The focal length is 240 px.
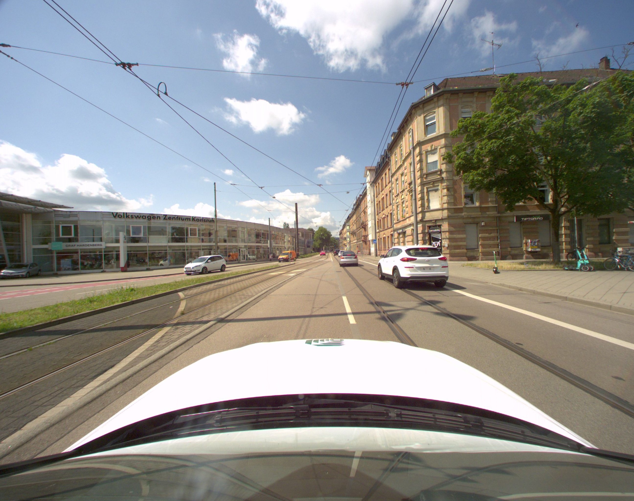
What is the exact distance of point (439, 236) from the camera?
22.5m

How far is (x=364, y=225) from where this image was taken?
58.7 m

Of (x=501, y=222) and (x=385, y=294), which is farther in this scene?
(x=501, y=222)

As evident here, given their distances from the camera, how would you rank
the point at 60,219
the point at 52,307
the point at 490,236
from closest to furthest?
the point at 52,307 → the point at 490,236 → the point at 60,219

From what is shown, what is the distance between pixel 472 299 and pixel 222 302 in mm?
7464

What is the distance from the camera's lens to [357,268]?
18.8 m

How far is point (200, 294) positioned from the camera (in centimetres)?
896

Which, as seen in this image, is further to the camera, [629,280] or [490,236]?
[490,236]

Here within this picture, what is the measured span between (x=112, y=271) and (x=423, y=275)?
118ft

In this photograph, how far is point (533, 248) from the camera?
835 inches

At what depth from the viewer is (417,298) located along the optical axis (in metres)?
7.23

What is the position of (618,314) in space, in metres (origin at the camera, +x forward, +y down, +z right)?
(5.01, 1.36, 6.27)

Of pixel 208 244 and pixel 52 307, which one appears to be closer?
pixel 52 307

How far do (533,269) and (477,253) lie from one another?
9.05 m

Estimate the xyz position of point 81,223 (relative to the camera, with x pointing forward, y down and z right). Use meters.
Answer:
(28.99, -3.10, -29.27)

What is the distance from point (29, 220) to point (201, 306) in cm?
3613

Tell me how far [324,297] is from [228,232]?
41881mm

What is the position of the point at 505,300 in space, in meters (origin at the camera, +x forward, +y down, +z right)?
(6.47, 1.39, 5.02)

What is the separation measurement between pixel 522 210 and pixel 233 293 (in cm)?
2551

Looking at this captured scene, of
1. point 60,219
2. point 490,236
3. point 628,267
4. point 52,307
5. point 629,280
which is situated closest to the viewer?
point 52,307

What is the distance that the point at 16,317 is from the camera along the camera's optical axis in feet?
20.1

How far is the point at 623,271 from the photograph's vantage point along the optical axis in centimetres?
1101

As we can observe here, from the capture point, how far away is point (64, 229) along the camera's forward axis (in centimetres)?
3036
